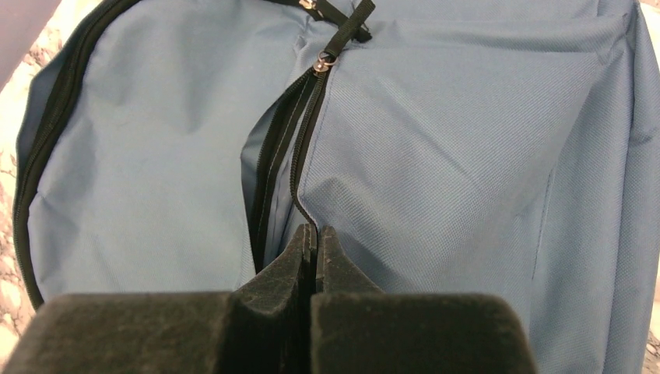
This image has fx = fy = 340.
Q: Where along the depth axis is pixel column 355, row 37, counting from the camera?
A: about 0.218 m
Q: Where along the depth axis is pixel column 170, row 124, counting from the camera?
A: about 0.271 m
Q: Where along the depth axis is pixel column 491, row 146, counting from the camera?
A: about 0.178 m
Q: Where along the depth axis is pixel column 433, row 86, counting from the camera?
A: about 0.195 m
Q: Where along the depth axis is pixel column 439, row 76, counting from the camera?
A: about 0.197 m
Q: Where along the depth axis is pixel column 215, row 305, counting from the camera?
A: about 0.033 m
